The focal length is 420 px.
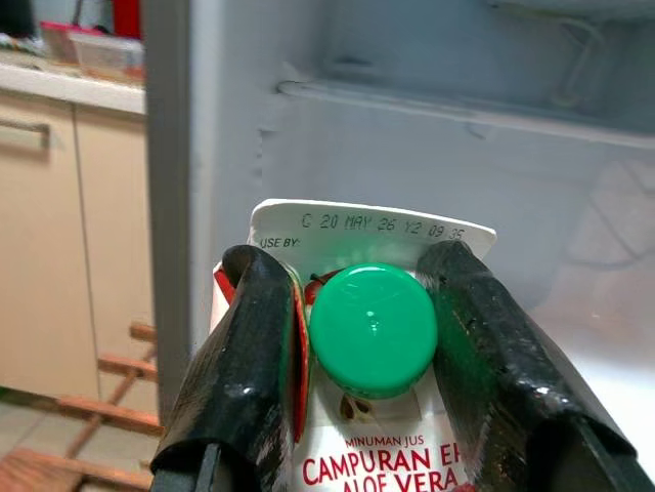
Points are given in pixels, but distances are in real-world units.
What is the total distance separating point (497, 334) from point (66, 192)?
813 mm

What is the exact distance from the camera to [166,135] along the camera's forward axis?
19.1 centimetres

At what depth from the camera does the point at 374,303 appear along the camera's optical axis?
0.09 m

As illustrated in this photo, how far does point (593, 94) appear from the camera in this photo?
0.45 meters

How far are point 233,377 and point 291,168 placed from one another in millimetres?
286

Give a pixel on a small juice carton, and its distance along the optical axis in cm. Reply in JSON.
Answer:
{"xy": [375, 410], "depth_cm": 9.2}

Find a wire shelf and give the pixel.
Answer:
(450, 109)

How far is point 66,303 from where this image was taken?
81.0 centimetres

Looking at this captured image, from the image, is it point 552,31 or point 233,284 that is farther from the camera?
point 552,31

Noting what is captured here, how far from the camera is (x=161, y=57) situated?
17.8cm

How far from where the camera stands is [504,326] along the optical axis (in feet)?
0.22

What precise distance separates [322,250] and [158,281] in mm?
156

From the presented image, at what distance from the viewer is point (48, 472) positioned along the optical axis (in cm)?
23.8

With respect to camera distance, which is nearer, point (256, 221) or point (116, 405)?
point (256, 221)

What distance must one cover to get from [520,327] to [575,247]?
37.9cm

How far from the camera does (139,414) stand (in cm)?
28.3

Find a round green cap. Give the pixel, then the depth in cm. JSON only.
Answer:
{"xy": [375, 328], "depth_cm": 8.4}

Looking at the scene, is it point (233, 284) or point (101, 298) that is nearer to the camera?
point (233, 284)

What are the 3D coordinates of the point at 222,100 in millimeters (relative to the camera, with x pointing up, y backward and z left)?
(66, -193, 49)

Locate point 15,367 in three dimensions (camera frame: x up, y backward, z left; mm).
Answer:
(-275, -893, 677)
